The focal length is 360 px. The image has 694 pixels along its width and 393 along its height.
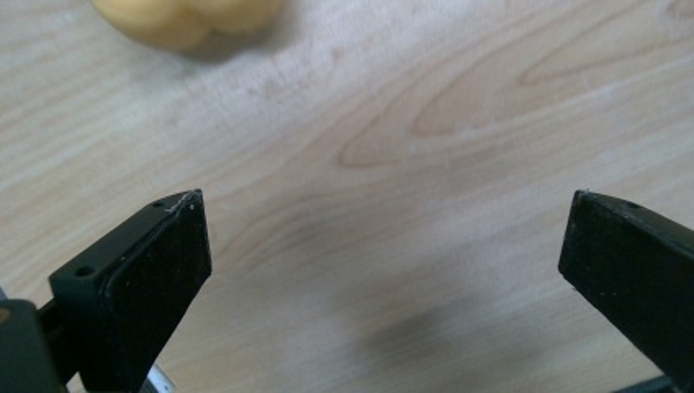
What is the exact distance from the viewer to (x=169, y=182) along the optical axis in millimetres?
132

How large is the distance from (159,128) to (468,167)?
0.113 m

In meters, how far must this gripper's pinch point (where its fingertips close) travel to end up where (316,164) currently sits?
0.031

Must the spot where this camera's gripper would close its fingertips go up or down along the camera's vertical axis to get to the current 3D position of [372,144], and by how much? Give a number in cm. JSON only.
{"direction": "up", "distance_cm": 2.0}

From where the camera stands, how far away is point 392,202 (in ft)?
0.430

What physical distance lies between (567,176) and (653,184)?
0.100 feet

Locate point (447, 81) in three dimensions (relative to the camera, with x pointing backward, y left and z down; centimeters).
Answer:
(-12.1, -3.4, -4.0)

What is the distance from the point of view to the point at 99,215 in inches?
5.39

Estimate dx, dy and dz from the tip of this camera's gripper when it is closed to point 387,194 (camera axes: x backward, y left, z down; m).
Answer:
(-0.019, -0.005, -0.003)

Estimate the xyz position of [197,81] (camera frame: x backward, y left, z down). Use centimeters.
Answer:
(-12.5, 5.3, -4.1)

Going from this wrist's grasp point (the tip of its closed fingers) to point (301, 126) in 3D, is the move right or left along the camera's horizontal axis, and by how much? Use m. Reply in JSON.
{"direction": "left", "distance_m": 0.026}

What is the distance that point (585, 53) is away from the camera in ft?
0.384

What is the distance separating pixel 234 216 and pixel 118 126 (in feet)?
0.175

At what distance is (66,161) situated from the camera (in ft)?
0.438

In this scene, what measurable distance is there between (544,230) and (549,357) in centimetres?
5.5

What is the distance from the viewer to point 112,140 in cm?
13.1

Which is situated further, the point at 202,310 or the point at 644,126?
the point at 202,310

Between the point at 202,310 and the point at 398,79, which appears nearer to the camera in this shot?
the point at 398,79

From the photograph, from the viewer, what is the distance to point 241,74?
0.407 feet

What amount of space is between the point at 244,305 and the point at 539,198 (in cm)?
12.0

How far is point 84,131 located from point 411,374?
0.522ft

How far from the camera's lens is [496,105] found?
122 millimetres

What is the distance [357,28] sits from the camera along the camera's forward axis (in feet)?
0.391

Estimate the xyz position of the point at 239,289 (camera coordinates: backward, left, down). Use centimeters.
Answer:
(-14.2, 4.3, 3.7)
